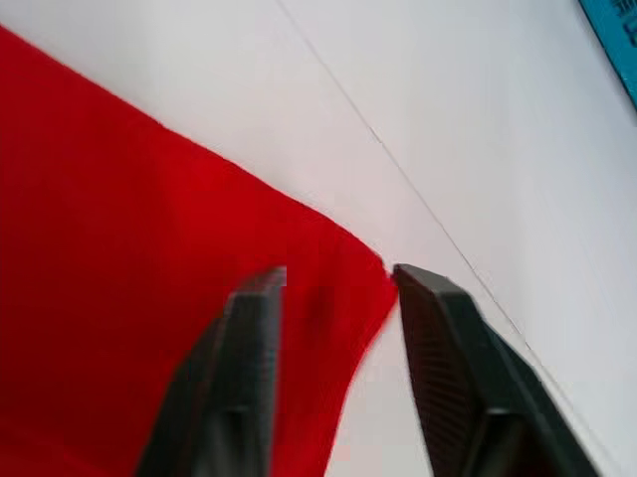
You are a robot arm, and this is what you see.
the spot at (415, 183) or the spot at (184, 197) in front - the spot at (184, 197)
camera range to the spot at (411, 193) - 7.2 in
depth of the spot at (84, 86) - 4.7 in
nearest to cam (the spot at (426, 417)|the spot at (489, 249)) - the spot at (426, 417)
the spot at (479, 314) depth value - 2.7 in
